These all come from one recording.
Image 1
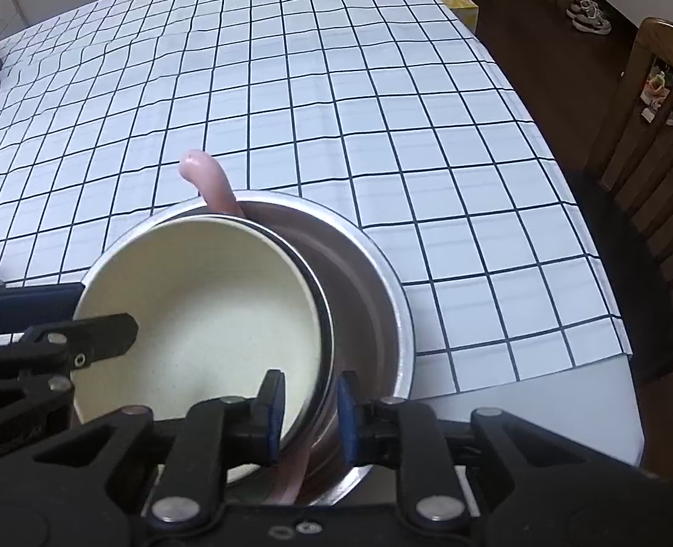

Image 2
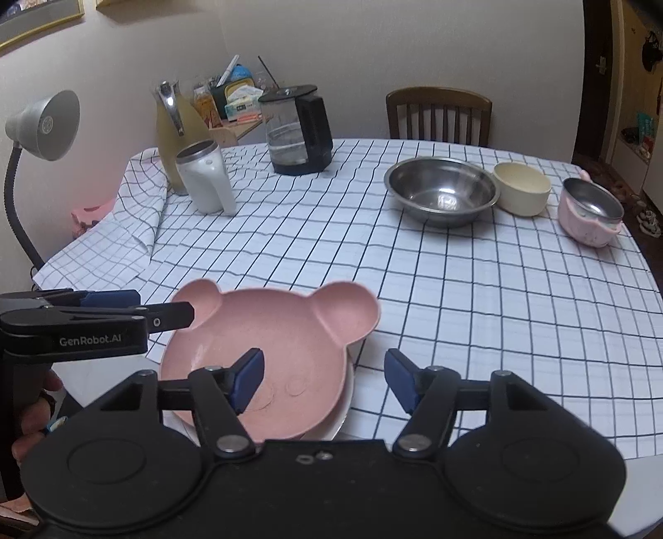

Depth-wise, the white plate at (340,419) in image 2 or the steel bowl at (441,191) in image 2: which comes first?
Going with the white plate.
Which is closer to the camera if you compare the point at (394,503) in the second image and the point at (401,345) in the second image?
the point at (394,503) in the second image
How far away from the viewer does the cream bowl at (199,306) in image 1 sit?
The depth is 18.7 cm.
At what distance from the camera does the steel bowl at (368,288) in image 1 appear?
I'd estimate 22.6 cm.
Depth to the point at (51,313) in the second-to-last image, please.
15.4 cm or so.
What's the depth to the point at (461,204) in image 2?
Depth: 47.3 cm.
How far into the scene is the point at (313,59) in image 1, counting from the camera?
The point at (313,59) in image 1 sits about 41.0 cm away.
